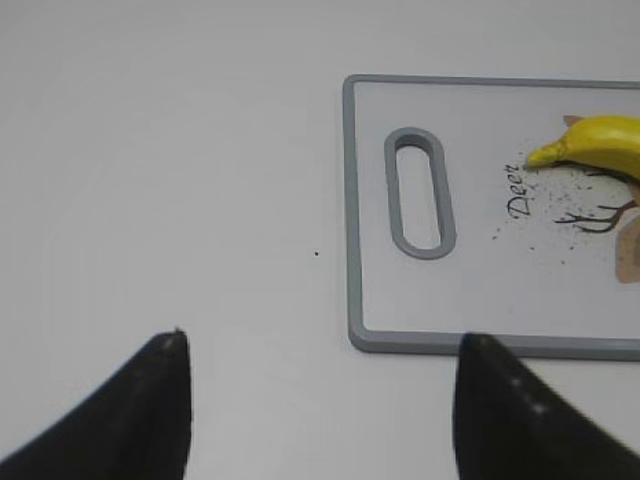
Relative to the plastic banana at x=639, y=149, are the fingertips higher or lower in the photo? lower
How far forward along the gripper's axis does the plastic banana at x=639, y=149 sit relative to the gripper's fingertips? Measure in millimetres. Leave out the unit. 317
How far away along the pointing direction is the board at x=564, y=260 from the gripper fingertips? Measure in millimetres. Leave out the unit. 271
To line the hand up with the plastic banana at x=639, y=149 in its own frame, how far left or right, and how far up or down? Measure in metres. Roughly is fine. right by 0.20 and down by 0.05
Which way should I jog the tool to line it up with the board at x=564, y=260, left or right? right
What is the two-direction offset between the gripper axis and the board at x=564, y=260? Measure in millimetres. right by 149 and down by 102
